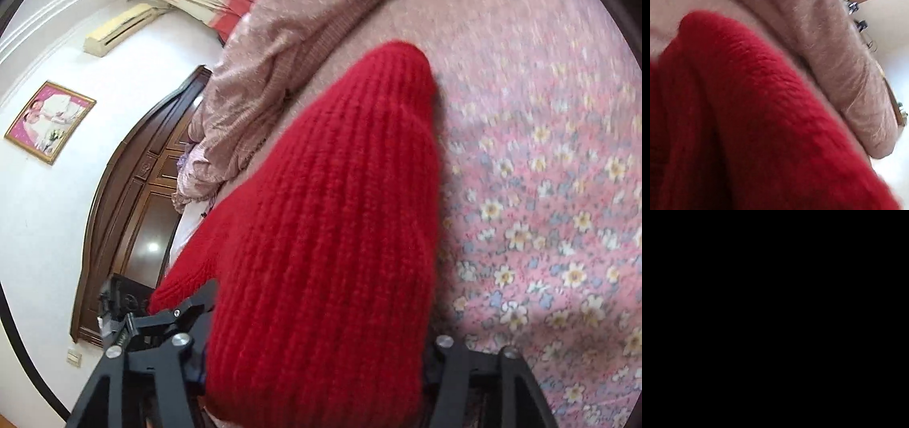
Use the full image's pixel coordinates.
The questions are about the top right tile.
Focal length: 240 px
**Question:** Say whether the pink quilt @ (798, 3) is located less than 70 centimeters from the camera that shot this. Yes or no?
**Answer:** yes

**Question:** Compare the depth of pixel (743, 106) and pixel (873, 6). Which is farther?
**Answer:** pixel (873, 6)

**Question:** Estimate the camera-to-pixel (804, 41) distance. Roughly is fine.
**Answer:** 50 centimeters

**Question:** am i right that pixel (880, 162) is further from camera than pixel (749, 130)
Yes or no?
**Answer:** yes

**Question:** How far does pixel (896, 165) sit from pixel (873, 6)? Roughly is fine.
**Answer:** 169 centimeters

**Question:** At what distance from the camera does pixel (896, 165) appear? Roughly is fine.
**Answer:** 177 centimeters

